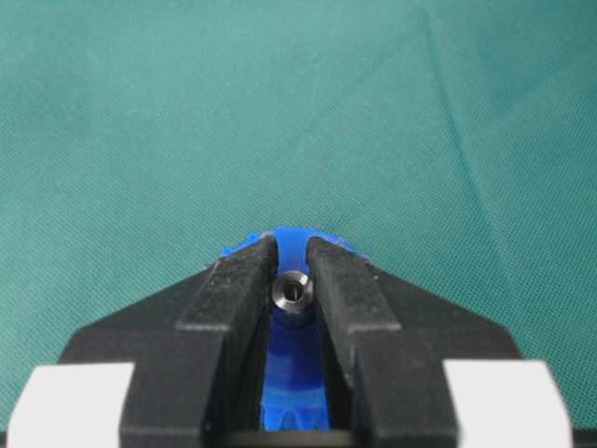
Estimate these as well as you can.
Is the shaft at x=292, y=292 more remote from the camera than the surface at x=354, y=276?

yes

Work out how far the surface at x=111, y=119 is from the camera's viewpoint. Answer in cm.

24.6 cm

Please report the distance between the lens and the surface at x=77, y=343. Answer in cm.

8.0 cm

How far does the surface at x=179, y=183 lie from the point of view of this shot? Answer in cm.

23.4 cm

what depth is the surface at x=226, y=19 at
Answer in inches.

10.8 in

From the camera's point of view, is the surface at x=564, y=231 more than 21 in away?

no

